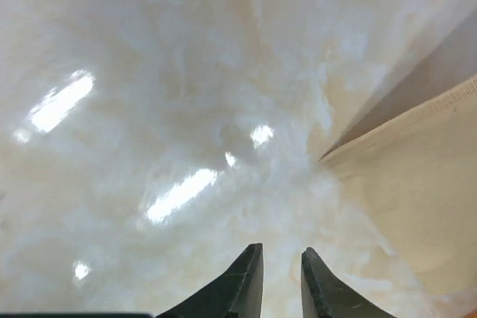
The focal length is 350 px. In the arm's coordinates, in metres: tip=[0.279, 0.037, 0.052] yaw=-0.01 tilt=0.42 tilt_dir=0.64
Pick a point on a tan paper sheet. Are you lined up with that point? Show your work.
Tan paper sheet: pixel (465, 162)
Where the gripper would land: (253, 203)
Error right in the picture ≈ 0.100 m
Error up in the picture ≈ 0.023 m
Picture right, in the arm's axes = (cos(yaw), sin(yaw)) = (cos(-0.01), sin(-0.01)) = (1.000, -0.010)
Picture up, in the arm's axes = (-sin(yaw), cos(yaw)) = (0.010, 1.000)
Move = error right · picture right + error up · picture up = 0.100 · (1.000, -0.010) + 0.023 · (0.010, 1.000) = (0.100, 0.022) m
Target = tip + move = (0.279, 0.037) + (0.100, 0.022) = (0.379, 0.059) m
Length of the move = √(0.100² + 0.022²) = 0.102 m
Lined up (within 0.02 m)? 0.102 ≥ 0.02, so no
